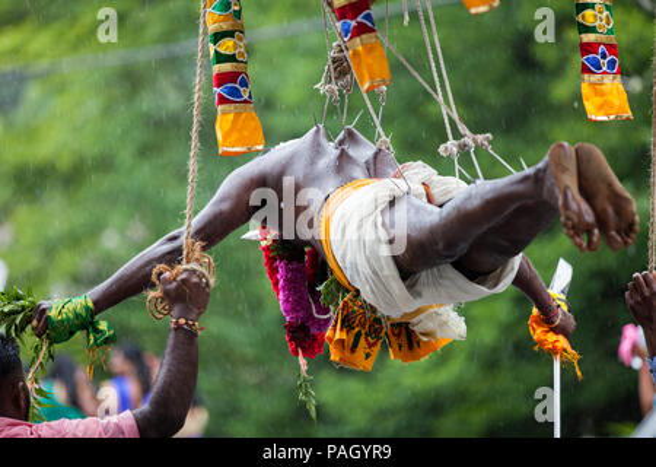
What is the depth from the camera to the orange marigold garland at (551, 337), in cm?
625.0
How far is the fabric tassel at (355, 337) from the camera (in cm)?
542.6
